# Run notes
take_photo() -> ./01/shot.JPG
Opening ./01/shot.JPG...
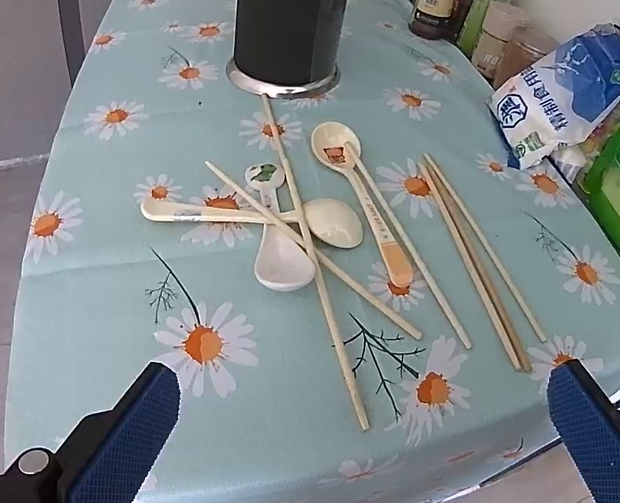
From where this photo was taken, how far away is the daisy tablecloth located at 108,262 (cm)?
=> 28.7 centimetres from the camera.
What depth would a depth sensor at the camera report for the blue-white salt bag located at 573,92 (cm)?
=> About 37.4 centimetres.
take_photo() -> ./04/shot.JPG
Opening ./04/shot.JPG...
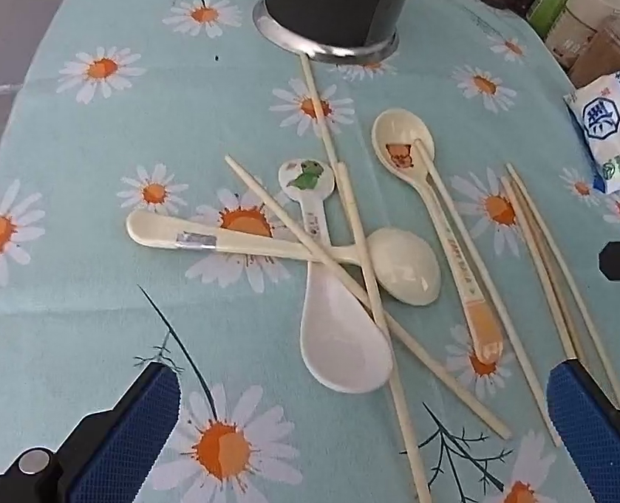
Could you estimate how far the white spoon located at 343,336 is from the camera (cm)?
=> Its depth is about 19.1 centimetres.
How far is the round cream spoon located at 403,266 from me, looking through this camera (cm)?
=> 21.8 centimetres.
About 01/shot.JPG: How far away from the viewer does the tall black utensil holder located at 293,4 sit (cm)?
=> Somewhere near 35.9 centimetres.
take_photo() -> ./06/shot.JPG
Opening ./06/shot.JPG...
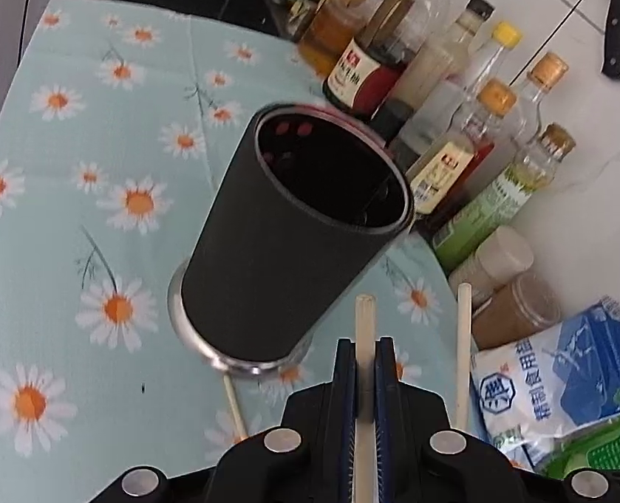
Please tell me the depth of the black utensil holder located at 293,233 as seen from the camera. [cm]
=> 22.8 centimetres.
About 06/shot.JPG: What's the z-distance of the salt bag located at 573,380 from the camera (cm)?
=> The camera is 36.3 centimetres from the salt bag located at 573,380.
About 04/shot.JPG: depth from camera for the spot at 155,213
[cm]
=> 22.4 centimetres, roughly.
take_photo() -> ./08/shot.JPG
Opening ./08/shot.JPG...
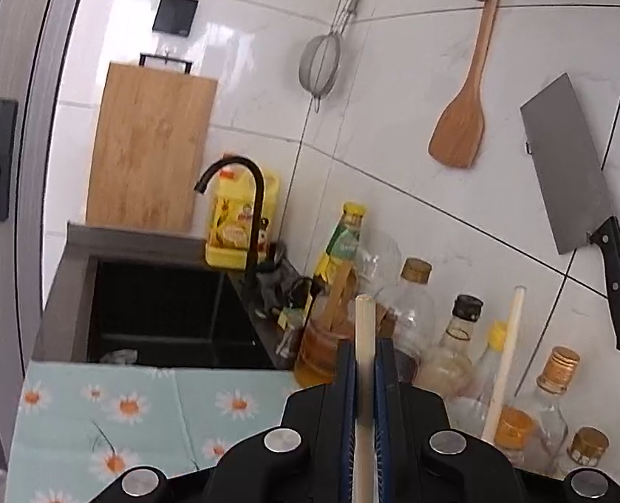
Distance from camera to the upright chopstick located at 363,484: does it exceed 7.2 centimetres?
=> Yes
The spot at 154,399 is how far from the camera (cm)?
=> It's about 57.5 centimetres away.
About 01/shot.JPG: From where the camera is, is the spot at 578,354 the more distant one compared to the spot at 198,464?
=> Yes
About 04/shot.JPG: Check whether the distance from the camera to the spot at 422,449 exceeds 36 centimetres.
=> No
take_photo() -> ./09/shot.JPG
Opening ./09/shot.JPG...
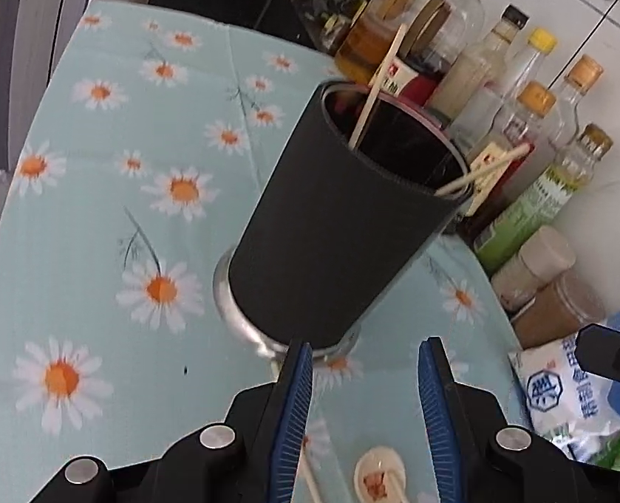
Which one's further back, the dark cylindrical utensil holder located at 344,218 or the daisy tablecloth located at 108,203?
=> It's the daisy tablecloth.
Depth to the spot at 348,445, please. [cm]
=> Somewhere near 29.0 centimetres.
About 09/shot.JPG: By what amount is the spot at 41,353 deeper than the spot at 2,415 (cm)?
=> Around 3.6 centimetres deeper.
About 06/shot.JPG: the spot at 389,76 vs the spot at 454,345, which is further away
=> The spot at 389,76, it's more distant.
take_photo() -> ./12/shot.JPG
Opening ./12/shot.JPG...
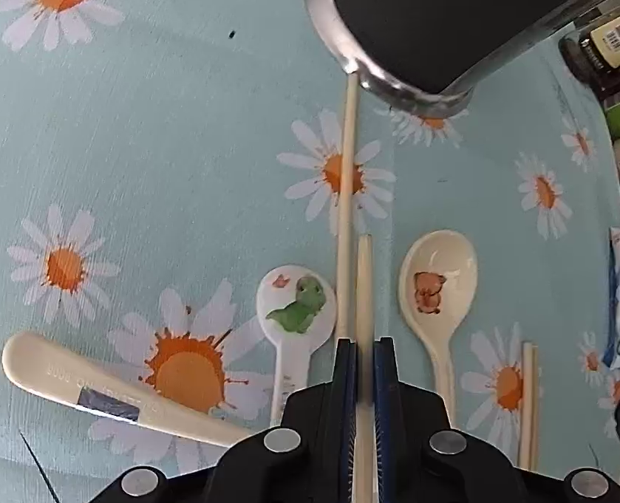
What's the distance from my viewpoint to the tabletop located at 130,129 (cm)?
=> Roughly 15.4 centimetres from the viewpoint.
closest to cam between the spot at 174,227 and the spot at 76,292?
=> The spot at 76,292 is nearer.
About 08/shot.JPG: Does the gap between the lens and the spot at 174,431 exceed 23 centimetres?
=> Yes
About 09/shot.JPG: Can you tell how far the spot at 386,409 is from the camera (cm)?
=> Roughly 32.2 centimetres.
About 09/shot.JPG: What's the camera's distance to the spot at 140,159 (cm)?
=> Its depth is about 38.6 centimetres.
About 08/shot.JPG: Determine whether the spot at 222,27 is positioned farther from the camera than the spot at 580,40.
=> Yes
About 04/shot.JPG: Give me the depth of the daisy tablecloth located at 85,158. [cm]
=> It's 23.2 centimetres away.
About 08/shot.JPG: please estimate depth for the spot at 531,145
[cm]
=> The depth is 46.1 centimetres.
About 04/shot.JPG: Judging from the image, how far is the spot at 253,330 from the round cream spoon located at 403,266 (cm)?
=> It's about 7.8 centimetres.
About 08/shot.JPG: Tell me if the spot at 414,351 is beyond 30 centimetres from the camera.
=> Yes
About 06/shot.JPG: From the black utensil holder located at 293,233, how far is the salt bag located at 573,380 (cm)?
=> I'd say 31.5 centimetres.
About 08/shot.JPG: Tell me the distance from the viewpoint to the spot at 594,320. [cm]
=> The spot at 594,320 sits about 38.2 centimetres away.
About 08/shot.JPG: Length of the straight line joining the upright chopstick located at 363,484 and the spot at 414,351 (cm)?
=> My estimate is 43.8 centimetres.
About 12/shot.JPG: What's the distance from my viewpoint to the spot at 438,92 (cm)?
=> Its depth is about 22.3 centimetres.
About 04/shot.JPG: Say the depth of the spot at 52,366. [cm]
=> Estimated at 17.4 centimetres.
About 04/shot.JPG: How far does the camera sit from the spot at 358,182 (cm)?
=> Close to 25.8 centimetres.
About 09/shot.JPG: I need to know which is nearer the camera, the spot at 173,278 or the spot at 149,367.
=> Going with the spot at 149,367.
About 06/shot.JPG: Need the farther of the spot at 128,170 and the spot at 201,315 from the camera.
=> The spot at 128,170 is more distant.
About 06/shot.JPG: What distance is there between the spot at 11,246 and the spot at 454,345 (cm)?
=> approx 41.7 centimetres
